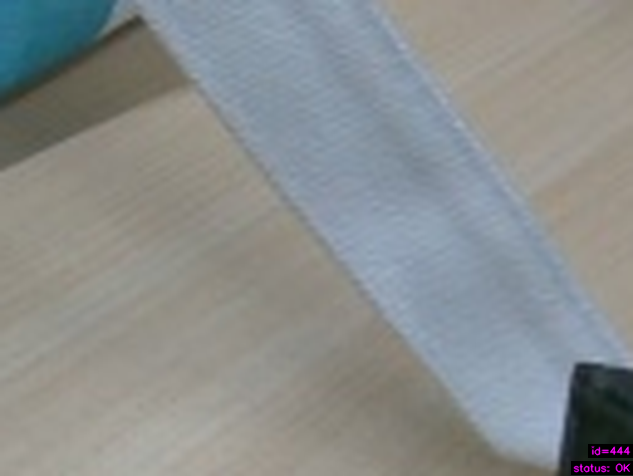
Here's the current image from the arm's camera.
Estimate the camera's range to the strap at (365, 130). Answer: 14.5 cm
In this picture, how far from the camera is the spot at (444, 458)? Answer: 17.7 cm
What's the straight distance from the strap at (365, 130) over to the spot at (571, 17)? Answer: 16.0 cm
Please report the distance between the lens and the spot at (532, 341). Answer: 15.9 cm
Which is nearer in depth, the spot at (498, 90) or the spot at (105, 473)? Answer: The spot at (105, 473)
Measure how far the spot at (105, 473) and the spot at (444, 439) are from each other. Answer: 5.7 cm
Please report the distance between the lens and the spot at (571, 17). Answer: 29.0 cm
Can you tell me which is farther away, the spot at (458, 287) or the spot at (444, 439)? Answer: The spot at (444, 439)
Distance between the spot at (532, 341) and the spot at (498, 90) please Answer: 10.9 cm
